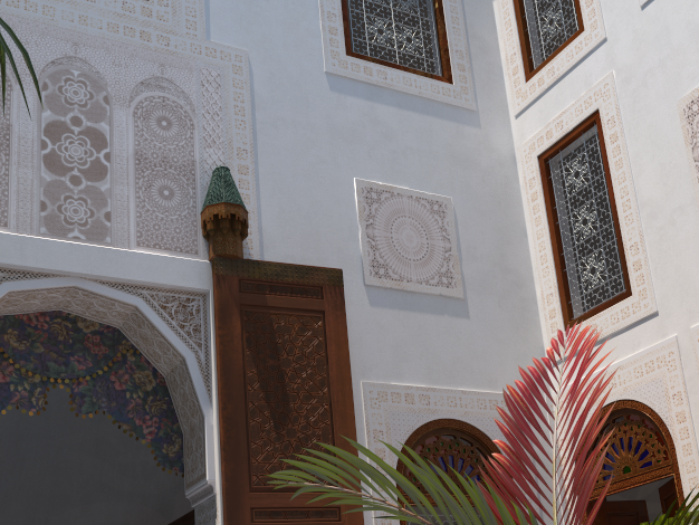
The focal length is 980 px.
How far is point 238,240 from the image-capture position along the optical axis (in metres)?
4.16

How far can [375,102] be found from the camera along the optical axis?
4996 millimetres

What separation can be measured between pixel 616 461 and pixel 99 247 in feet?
7.96

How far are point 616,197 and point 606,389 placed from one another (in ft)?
2.94

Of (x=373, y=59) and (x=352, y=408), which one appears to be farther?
(x=373, y=59)

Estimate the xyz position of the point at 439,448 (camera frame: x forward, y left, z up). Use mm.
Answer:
(4346, -406, -838)

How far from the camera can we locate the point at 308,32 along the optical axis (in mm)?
4965

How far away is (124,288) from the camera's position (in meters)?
3.94

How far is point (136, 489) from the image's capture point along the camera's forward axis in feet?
21.1

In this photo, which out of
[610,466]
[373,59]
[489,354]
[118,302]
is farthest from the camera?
[373,59]

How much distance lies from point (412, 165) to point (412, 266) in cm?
56

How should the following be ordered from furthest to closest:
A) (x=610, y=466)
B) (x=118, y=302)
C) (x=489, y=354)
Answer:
(x=489, y=354) → (x=610, y=466) → (x=118, y=302)

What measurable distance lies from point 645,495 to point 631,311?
3.30 meters

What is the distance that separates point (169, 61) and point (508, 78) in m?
1.95

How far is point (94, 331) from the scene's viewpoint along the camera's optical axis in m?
4.08

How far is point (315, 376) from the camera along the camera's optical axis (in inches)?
159

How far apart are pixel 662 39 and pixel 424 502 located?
8.04 feet

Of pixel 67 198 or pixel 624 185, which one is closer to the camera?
pixel 67 198

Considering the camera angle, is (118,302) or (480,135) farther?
(480,135)

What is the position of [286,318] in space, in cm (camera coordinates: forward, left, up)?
(411, 26, -24)

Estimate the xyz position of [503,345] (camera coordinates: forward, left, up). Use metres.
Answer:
(4.76, -0.75, -0.41)

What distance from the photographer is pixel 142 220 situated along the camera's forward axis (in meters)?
4.09

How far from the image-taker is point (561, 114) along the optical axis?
16.5 feet
